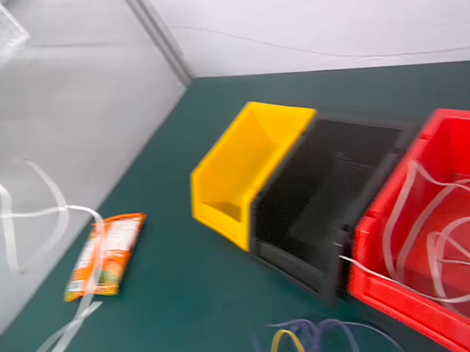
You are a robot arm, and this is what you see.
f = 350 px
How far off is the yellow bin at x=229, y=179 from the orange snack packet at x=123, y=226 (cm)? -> About 22.5 centimeters.
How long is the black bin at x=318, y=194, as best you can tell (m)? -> About 0.186 meters.
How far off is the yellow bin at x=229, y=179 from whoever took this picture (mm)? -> About 519 millimeters.
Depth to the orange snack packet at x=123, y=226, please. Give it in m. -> About 0.633 meters.
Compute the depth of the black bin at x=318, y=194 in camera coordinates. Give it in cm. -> About 45.5 centimeters.
